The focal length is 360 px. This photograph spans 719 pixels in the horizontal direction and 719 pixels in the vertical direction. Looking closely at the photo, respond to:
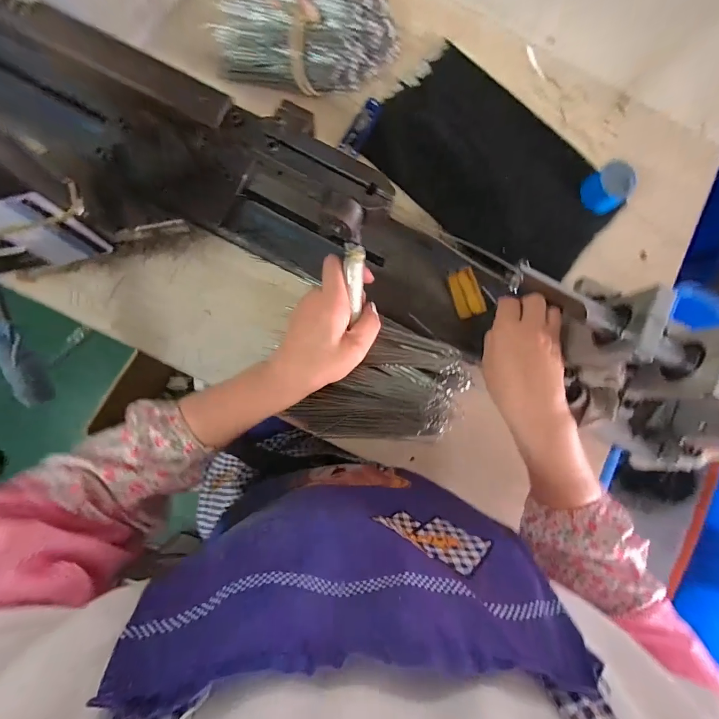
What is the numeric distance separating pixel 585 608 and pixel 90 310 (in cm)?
52.6

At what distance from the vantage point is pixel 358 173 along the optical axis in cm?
28.1

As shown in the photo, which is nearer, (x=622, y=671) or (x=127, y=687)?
(x=127, y=687)

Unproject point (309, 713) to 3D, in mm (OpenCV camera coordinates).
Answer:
(-19, 133, 134)

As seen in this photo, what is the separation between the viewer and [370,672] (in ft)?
0.487

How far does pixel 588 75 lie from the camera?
1.606 ft

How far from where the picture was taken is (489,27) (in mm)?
485

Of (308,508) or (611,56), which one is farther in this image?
(611,56)

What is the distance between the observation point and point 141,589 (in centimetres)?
20.6

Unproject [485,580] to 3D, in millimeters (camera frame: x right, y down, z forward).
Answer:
(77, 135, 218)

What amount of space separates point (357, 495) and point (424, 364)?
15.4 centimetres

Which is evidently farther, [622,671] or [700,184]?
[700,184]

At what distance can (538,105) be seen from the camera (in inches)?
18.94

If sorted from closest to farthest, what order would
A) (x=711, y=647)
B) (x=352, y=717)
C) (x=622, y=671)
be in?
(x=352, y=717), (x=622, y=671), (x=711, y=647)

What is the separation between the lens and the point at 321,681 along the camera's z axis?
0.143 metres

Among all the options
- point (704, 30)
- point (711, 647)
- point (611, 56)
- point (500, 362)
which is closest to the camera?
point (500, 362)

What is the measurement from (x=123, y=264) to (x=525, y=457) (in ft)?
1.547

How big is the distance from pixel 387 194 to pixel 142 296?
0.308 meters

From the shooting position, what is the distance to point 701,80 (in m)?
0.446

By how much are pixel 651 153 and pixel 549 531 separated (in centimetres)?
54.7

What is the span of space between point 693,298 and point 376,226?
550mm

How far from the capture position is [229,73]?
430 millimetres

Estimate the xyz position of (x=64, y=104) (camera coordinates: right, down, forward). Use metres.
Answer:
(-0.303, -0.263, 0.368)
